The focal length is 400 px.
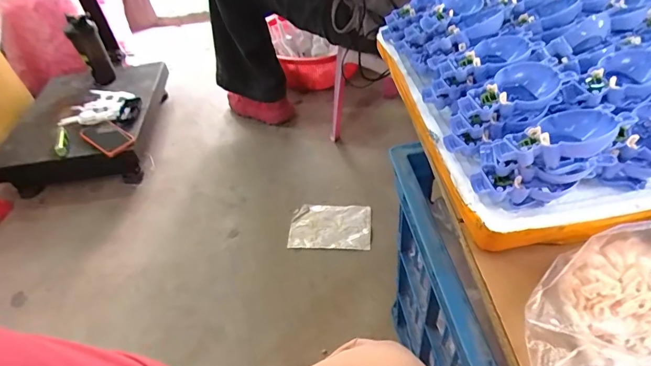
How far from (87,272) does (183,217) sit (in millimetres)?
250

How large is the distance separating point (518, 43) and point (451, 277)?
0.27 m

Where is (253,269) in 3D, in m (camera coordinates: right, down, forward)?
(-0.165, 0.198, 0.920)

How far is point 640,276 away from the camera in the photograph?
32.2 centimetres

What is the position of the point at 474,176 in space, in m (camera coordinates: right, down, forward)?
(0.141, -0.006, 0.380)

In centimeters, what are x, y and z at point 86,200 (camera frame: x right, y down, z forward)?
(-69.5, 5.0, 116.5)

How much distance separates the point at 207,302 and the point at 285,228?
0.805 ft

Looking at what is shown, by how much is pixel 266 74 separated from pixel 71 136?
56.5 cm

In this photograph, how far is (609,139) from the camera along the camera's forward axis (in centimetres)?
32.3

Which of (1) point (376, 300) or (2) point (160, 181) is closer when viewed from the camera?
(1) point (376, 300)

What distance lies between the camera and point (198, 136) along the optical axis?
1.26 meters

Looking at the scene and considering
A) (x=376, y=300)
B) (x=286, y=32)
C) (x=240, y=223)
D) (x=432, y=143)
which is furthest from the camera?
(x=286, y=32)

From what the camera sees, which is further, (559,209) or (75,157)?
(75,157)

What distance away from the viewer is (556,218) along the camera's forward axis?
35.8 cm

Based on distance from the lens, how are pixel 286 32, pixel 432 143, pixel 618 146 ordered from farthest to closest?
1. pixel 286 32
2. pixel 432 143
3. pixel 618 146

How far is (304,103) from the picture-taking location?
1.40 meters

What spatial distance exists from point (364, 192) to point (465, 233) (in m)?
0.67

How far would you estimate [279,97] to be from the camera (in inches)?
51.69

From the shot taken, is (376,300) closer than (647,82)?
No

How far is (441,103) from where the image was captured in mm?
467

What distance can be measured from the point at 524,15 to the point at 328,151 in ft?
2.46

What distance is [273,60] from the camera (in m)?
1.15

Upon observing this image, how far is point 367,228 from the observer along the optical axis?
97.8 centimetres
